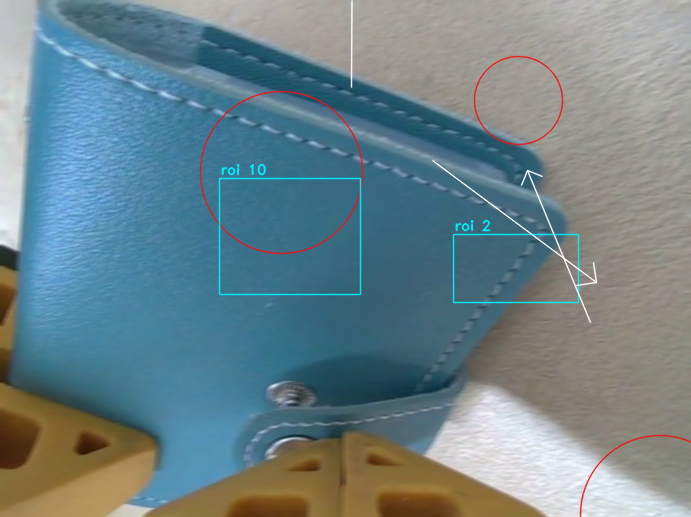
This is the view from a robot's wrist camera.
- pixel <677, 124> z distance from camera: 7.5 centimetres
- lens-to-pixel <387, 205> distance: 6.9 centimetres
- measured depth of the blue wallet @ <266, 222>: 7.0 centimetres
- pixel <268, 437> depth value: 8.9 centimetres
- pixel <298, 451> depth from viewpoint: 8.3 centimetres
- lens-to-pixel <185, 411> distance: 9.6 centimetres
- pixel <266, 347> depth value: 8.5 centimetres
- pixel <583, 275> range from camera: 8.8 centimetres
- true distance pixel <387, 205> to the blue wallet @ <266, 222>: 1.6 centimetres
